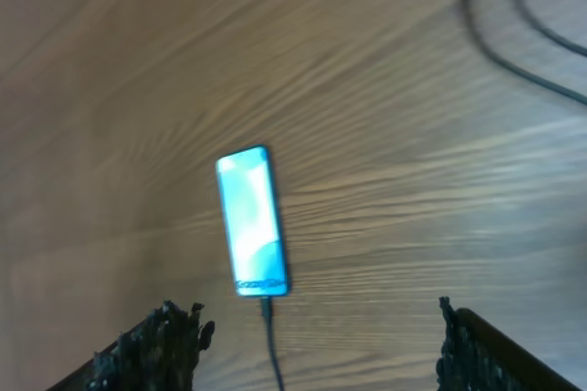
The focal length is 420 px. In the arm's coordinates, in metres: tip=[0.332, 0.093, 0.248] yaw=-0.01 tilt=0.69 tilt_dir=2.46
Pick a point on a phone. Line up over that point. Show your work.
Phone: at (243, 166)
Spot straight below the gripper: (513, 216)
Error right in the picture ≈ -0.269 m
Error up in the picture ≈ 0.035 m
Picture right, in the arm's axes = (cos(yaw), sin(yaw)) = (cos(-0.01), sin(-0.01)) = (1.000, -0.010)
Picture up, in the arm's axes = (-sin(yaw), cos(yaw)) = (0.010, 1.000)
Move = error right × picture right + error up × picture up = -0.269 × (1.000, -0.010) + 0.035 × (0.010, 1.000) = (-0.269, 0.038) m
Goal = tip + move = (0.332, 0.093) + (-0.269, 0.038) = (0.063, 0.131) m
Length of the move = √((-0.269)² + 0.038²) = 0.272 m
Lined up to begin with (within 0.02 m)? 0.272 ≥ 0.02, so no
